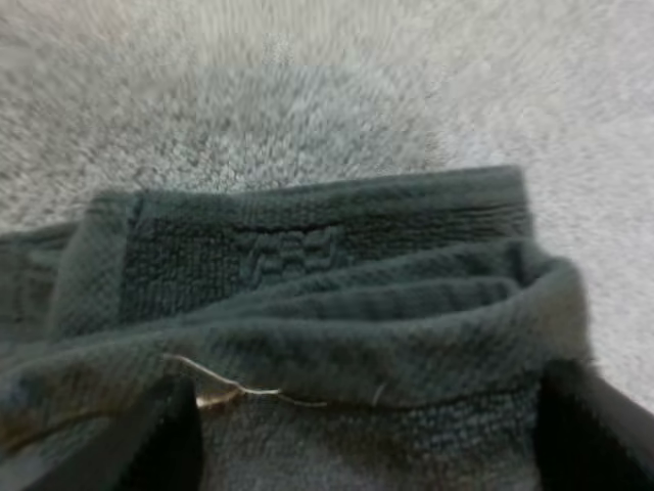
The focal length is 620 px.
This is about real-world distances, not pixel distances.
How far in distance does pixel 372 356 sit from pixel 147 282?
54 mm

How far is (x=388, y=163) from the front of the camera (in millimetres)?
191

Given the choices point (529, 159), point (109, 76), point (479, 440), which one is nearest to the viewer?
point (479, 440)

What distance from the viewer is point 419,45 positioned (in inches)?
7.35

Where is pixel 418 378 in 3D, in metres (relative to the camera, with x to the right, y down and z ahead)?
(0.014, 0.022, 0.111)

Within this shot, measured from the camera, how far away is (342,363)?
0.115 metres

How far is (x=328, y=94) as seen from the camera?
0.607 ft

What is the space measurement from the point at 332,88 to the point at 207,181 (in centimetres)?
4.6

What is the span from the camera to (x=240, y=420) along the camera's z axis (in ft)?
0.408

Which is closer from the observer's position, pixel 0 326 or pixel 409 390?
pixel 409 390

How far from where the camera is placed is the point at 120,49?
17.5cm

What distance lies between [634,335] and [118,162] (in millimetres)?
175

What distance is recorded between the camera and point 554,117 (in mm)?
196

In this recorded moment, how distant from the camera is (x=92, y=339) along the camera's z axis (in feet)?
0.424

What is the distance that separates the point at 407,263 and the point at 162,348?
5.2 centimetres

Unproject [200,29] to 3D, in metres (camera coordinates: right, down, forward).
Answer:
(-0.039, -0.064, 0.178)

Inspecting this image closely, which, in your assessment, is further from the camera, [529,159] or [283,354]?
[529,159]
